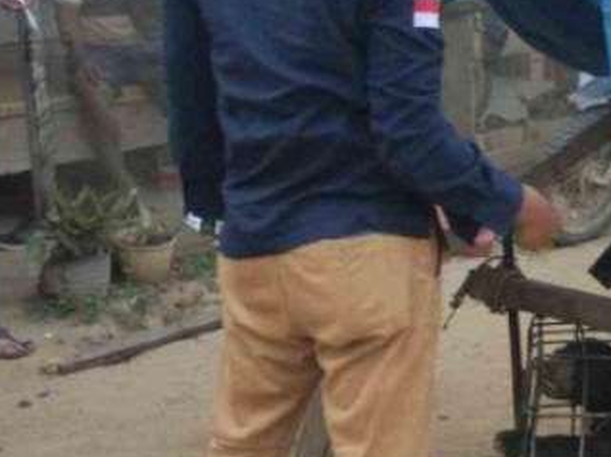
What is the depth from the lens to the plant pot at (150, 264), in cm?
606.2
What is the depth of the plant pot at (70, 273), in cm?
585.2
